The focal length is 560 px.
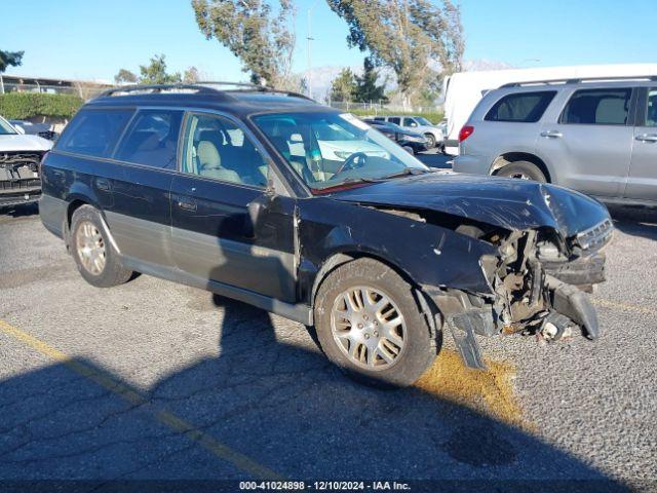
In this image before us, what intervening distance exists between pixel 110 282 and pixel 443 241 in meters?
3.53

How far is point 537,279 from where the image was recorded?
3242 millimetres

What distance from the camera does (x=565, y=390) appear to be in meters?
3.36

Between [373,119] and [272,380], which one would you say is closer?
[272,380]

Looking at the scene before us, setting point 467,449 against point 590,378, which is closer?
point 467,449

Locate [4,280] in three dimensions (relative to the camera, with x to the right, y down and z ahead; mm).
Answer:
(-3352, 356, 5750)

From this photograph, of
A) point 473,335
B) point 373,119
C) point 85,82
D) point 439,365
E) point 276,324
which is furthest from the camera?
point 85,82

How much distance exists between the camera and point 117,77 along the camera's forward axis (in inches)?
2921

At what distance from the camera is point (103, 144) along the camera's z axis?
16.9 ft

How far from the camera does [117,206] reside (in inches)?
191

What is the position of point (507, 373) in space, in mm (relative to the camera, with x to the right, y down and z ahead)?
(1163, 823, 3607)

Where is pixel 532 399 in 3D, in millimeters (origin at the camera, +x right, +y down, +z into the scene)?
(1204, 901, 3283)

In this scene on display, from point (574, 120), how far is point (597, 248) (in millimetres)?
4581

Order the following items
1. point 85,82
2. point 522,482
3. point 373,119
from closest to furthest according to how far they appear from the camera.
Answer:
1. point 522,482
2. point 373,119
3. point 85,82

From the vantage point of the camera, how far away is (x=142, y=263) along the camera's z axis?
15.9 ft

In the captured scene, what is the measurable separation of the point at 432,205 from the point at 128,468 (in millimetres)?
2137

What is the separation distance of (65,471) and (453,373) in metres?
2.30

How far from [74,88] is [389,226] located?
43967mm

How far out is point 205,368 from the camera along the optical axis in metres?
3.74

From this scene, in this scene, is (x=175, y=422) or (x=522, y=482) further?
(x=175, y=422)

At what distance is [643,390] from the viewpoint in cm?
333

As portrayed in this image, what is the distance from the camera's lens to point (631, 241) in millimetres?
6930

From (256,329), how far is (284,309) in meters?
0.63
